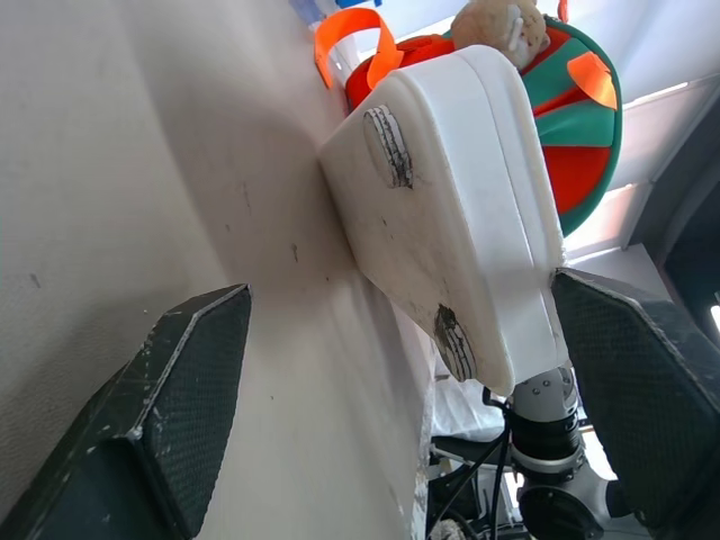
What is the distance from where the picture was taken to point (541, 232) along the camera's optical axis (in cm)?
10.7

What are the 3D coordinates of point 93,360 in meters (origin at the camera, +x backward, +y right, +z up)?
(-0.076, -0.046, -0.015)

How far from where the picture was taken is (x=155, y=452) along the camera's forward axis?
58 mm

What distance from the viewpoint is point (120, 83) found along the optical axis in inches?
4.13

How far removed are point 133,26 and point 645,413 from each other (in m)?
0.143

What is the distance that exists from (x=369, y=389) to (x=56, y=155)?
0.170m

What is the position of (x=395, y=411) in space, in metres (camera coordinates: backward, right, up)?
(-0.254, 0.020, -0.080)

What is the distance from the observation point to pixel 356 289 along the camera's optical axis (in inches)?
9.56

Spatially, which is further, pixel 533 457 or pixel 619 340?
pixel 533 457

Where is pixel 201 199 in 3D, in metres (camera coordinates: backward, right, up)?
(-0.121, -0.043, 0.020)

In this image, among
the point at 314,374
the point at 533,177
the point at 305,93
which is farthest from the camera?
the point at 305,93

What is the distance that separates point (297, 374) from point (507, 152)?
0.092 metres

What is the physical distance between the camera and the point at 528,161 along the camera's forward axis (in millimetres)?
110

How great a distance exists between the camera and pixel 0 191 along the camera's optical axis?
0.069 meters

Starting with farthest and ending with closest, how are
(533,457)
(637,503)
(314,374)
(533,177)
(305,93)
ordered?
(533,457) → (305,93) → (314,374) → (533,177) → (637,503)

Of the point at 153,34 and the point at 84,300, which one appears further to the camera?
the point at 153,34

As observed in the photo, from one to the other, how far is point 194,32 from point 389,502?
208 mm

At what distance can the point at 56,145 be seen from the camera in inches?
3.23

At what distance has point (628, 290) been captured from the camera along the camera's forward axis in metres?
0.078

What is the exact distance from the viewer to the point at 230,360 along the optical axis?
0.086 m

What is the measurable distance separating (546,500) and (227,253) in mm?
352

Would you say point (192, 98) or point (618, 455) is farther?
point (192, 98)

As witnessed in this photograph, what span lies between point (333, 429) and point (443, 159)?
4.13 inches
